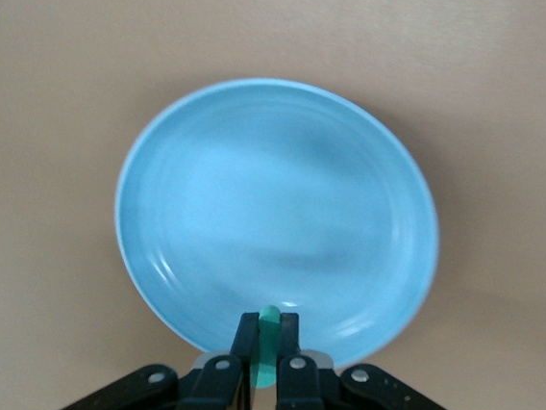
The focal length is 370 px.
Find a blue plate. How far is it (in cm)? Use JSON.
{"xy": [266, 193], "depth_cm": 23.9}
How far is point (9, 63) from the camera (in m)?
0.234
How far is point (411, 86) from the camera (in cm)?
20.9
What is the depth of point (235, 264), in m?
0.259
